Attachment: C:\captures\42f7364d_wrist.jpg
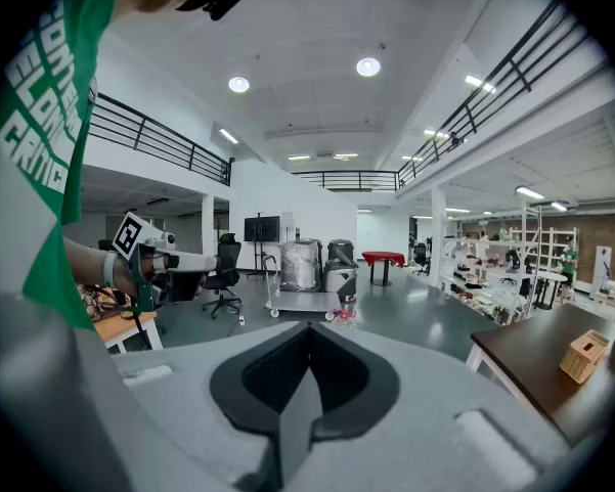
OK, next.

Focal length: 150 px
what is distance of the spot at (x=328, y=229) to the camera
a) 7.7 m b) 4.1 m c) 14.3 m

b) 4.1 m

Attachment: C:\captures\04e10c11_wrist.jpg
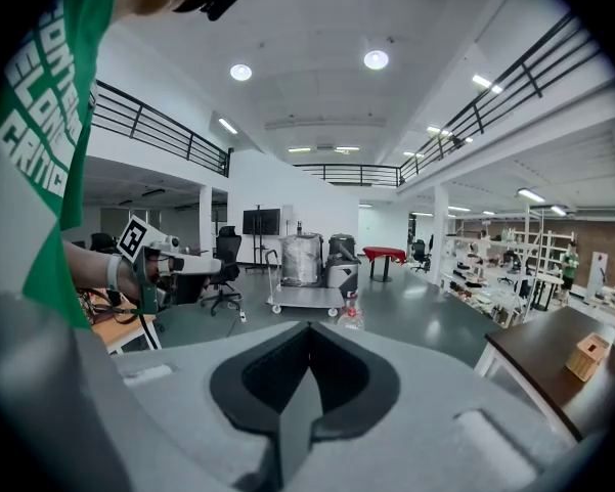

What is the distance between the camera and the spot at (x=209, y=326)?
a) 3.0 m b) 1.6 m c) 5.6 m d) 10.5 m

b) 1.6 m

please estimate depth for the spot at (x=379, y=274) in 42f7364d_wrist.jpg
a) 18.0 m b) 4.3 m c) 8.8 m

b) 4.3 m

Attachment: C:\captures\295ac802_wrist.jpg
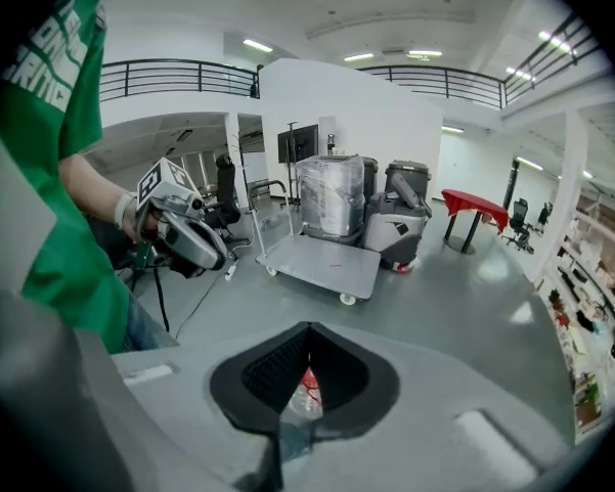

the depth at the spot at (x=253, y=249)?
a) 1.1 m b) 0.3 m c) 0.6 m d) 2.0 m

d) 2.0 m

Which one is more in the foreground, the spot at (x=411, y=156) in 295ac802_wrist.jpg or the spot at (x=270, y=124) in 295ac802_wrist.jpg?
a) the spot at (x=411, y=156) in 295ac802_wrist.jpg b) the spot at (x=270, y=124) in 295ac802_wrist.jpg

a) the spot at (x=411, y=156) in 295ac802_wrist.jpg

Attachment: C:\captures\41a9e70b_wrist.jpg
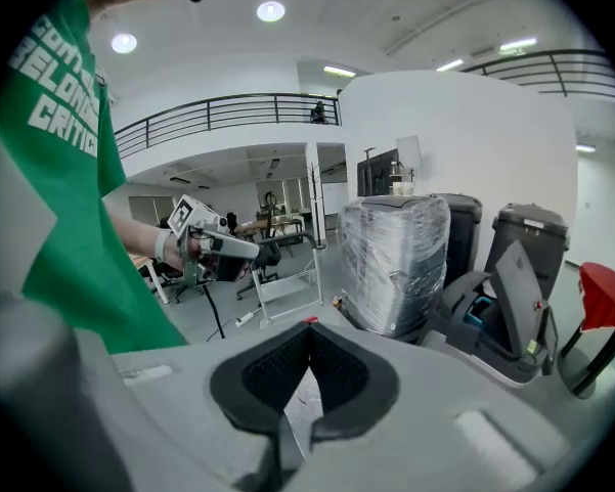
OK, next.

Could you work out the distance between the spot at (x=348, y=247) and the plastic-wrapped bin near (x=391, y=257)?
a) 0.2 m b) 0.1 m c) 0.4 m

c) 0.4 m

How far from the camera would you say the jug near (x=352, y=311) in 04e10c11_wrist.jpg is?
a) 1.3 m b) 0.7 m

a) 1.3 m

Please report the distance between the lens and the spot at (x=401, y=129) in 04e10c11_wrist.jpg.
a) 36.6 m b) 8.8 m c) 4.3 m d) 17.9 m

c) 4.3 m

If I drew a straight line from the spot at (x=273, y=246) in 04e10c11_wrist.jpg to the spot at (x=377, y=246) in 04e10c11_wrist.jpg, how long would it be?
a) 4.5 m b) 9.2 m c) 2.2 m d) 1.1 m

a) 4.5 m

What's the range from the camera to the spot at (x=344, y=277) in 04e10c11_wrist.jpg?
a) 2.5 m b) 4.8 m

a) 2.5 m

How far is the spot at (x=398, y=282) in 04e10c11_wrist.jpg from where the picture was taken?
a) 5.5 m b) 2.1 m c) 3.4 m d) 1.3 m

c) 3.4 m

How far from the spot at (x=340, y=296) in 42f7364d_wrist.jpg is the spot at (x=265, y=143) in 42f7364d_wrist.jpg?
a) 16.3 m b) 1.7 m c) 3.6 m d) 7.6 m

d) 7.6 m

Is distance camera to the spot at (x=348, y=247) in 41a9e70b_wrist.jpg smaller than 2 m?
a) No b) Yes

b) Yes

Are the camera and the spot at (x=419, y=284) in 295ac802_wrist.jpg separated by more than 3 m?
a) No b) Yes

a) No

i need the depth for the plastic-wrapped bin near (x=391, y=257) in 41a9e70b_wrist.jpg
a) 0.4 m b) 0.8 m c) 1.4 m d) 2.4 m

b) 0.8 m

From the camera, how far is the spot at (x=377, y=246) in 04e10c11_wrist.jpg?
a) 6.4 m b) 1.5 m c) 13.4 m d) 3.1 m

a) 6.4 m

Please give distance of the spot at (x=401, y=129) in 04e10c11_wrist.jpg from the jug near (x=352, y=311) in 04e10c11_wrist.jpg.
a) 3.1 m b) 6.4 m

b) 6.4 m

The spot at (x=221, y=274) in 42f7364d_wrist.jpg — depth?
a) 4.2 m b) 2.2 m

b) 2.2 m

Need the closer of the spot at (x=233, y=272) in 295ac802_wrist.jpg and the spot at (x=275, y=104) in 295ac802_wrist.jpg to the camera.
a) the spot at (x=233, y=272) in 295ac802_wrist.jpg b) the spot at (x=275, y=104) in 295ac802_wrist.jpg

a) the spot at (x=233, y=272) in 295ac802_wrist.jpg

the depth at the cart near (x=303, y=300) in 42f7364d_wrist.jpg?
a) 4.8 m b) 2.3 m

b) 2.3 m

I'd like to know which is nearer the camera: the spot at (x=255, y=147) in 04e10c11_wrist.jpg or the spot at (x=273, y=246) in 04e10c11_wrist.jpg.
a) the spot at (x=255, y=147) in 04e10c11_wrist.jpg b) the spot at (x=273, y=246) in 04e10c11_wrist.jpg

b) the spot at (x=273, y=246) in 04e10c11_wrist.jpg

